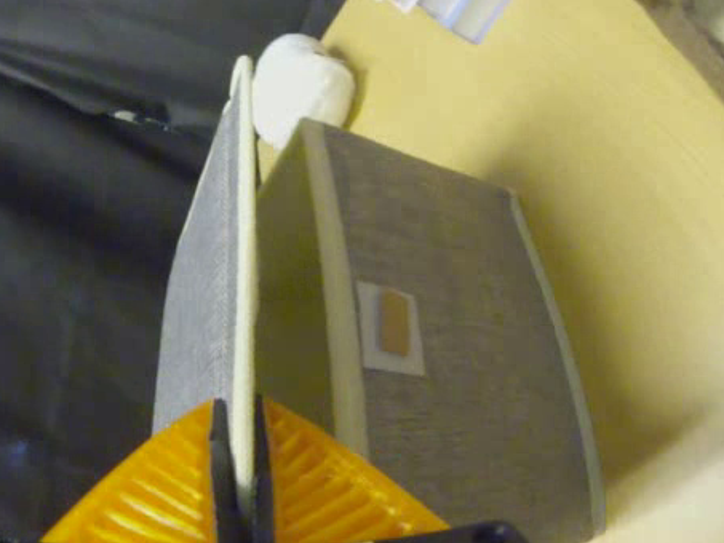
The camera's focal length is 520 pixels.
**What's the as-the-crow-flies distance from point (131, 503) to point (384, 48)? Report lengths in inches.**
22.5

**Does the small cup near (299, 83) appear deeper in the image than point (39, 221)? Answer yes or no.**
No.

**Which one is closer to the lens, point (138, 328) or point (131, 503), in this image?**
point (131, 503)

**I want to know how far point (384, 48) is from the camera. Report lengths in inches.**
21.3

**I wonder if point (35, 494) is further away from the camera than point (529, 3). Answer yes or no.**
Yes.

**What's the distance from my viewpoint to point (568, 142)? Report lengths in inches.**
12.3

